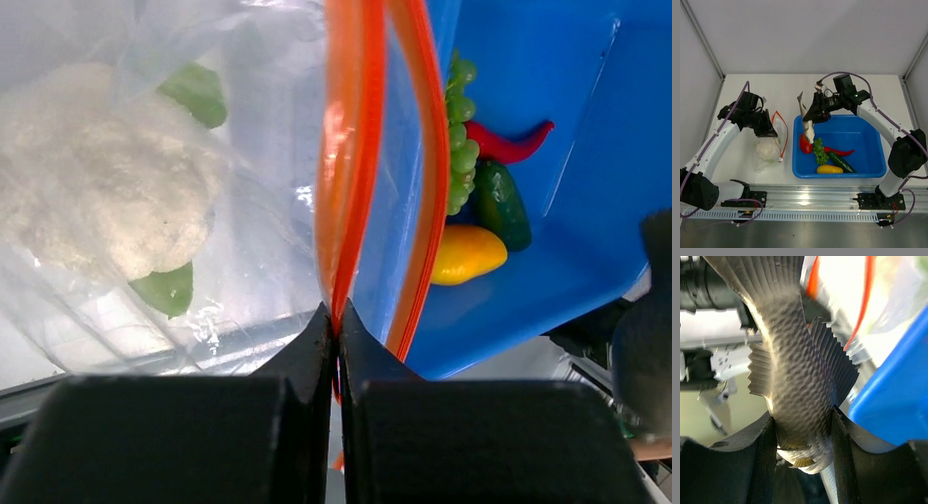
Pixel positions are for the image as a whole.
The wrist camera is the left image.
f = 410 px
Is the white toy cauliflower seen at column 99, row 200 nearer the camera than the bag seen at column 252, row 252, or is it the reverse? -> white toy cauliflower
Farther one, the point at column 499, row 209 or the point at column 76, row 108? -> point at column 499, row 209
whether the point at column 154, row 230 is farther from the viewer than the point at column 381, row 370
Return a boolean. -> true
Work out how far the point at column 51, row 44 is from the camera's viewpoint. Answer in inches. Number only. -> 8.1
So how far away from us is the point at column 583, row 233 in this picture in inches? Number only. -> 18.1
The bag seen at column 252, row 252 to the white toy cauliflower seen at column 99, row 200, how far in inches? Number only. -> 4.5
